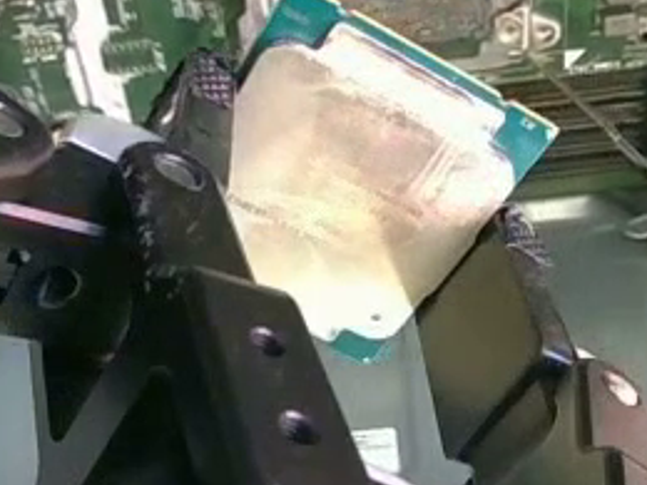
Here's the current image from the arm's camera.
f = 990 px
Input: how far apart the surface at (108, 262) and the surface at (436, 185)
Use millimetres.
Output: 56 mm
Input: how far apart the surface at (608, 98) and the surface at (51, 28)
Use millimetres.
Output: 181 mm
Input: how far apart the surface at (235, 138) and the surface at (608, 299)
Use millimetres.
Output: 202 mm
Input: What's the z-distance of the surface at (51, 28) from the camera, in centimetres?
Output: 31.1 cm
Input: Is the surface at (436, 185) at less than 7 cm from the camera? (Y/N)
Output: N
